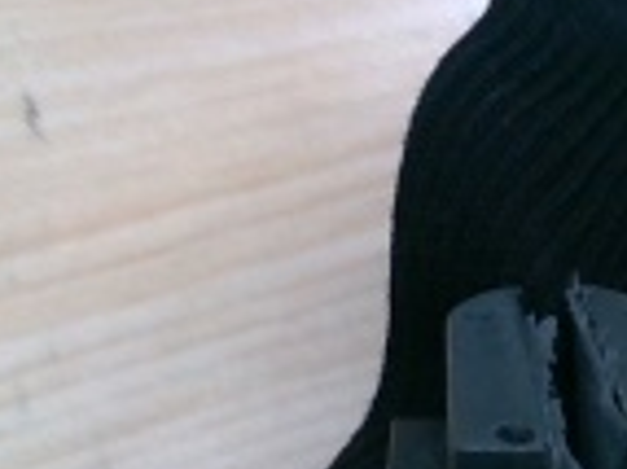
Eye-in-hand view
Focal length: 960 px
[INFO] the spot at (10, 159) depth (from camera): 23.4 centimetres
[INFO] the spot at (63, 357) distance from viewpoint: 19.9 centimetres
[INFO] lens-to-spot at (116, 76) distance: 25.1 centimetres
